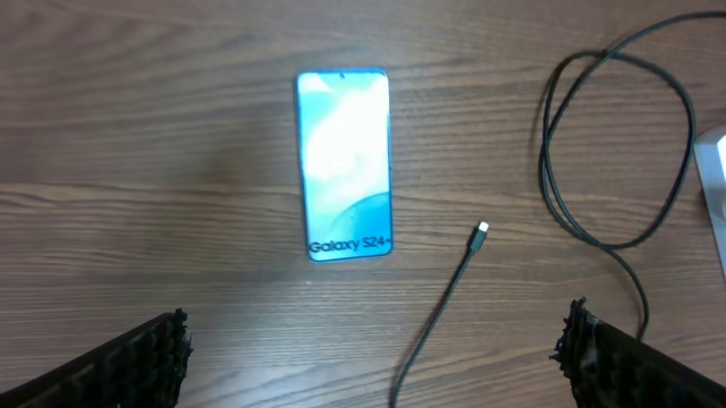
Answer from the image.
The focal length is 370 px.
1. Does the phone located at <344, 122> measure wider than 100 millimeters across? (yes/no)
No
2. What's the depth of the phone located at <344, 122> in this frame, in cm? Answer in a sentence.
The phone located at <344, 122> sits 30.2 centimeters from the camera.
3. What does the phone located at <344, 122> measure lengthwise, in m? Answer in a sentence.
From one end to the other, the phone located at <344, 122> is roughly 0.155 meters.
